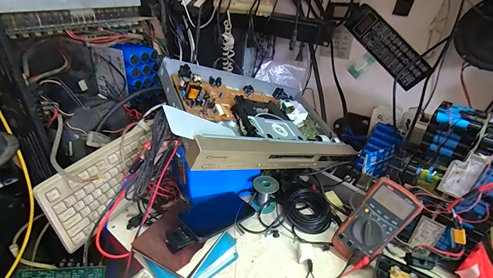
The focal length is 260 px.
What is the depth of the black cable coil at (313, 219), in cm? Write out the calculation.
Edges: (284, 209), (330, 209)
True span parallel to the image plane: about 10.7 cm
Span in the image = 330 - 284 = 46 px
Distance from the camera = focal length * true span / span in the image = 260 * 10.7 / 46 = 60.5 cm
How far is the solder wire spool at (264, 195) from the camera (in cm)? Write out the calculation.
Edges: (268, 175), (261, 213)
True span parallel to the image plane: about 9.2 cm
Span in the image = sqrt((268 - 261)^2 + (213 - 175)^2) = 39 px
Distance from the camera = focal length * true span / span in the image = 260 * 9.2 / 39 = 61.3 cm
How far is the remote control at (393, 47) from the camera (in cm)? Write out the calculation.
Edges: (351, 11), (421, 81)
True span parallel to the image plane: about 24.4 cm
Span in the image = sqrt((421 - 351)^2 + (81 - 11)^2) = 99 px
Distance from the camera = focal length * true span / span in the image = 260 * 24.4 / 99 = 64.1 cm
